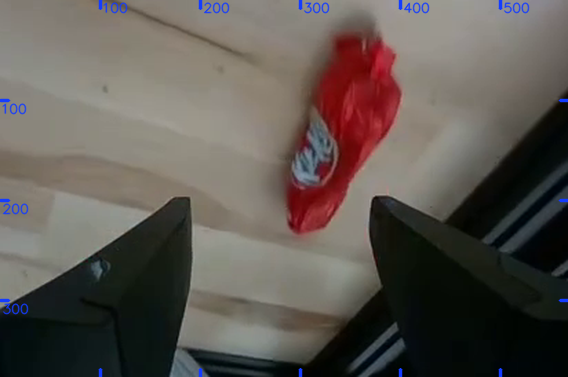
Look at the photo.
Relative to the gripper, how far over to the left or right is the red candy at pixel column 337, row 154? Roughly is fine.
Right by 2 cm
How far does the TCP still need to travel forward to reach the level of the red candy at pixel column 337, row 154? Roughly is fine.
6 cm
